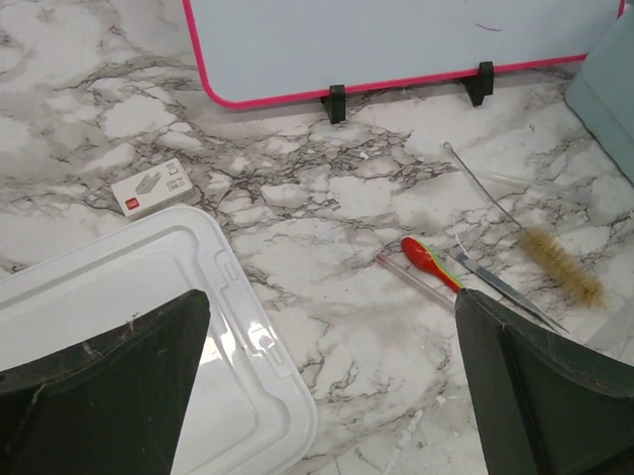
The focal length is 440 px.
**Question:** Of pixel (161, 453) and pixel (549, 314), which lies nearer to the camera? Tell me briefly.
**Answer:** It looks like pixel (161, 453) is nearer.

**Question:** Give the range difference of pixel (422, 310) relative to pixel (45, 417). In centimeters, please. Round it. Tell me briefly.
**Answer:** 29 cm behind.

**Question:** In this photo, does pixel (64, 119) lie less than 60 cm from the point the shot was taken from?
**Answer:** Yes

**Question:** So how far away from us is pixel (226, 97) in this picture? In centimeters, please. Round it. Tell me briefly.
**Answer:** Approximately 38 cm.

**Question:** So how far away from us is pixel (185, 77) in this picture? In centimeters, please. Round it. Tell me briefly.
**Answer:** About 41 cm.

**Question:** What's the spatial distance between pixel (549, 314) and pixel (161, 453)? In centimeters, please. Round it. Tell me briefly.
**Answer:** ~36 cm

